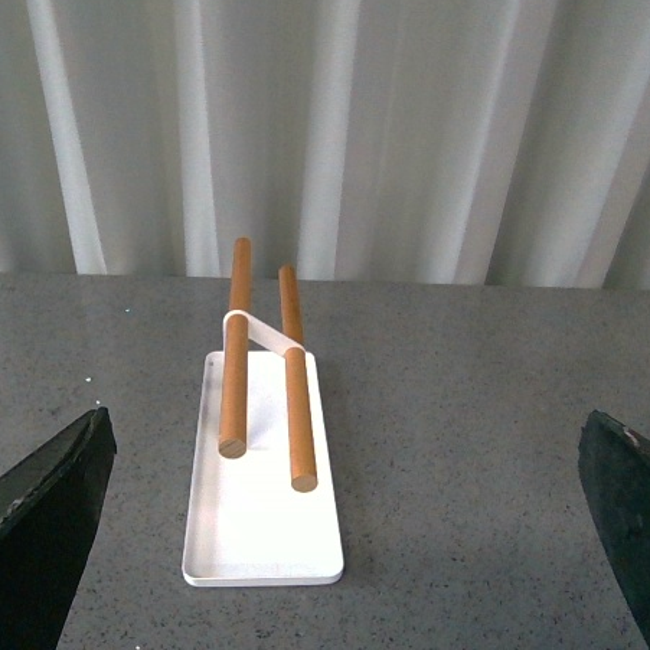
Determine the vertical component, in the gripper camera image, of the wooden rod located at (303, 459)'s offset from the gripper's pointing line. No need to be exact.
Down: 0.16 metres.
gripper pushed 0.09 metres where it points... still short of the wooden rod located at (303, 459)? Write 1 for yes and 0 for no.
1
